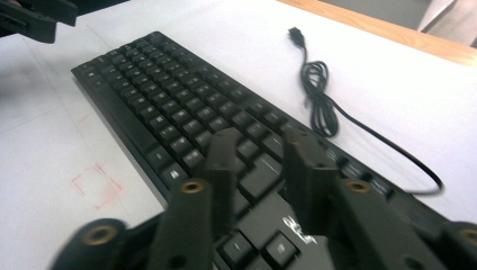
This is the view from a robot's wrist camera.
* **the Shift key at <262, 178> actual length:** 1.4 in
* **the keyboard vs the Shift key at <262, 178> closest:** The Shift key
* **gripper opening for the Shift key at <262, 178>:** 0.8 in
